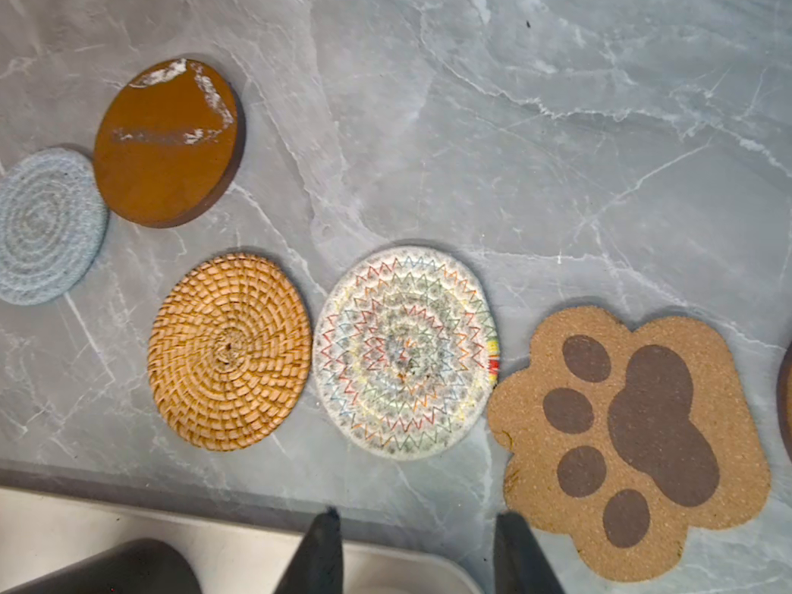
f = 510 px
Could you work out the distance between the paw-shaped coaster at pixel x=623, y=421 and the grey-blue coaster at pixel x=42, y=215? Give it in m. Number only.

0.39

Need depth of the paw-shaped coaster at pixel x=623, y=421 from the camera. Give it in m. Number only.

0.25

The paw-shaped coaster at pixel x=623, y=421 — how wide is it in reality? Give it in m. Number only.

0.12

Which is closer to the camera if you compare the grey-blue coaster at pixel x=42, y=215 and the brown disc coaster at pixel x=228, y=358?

brown disc coaster

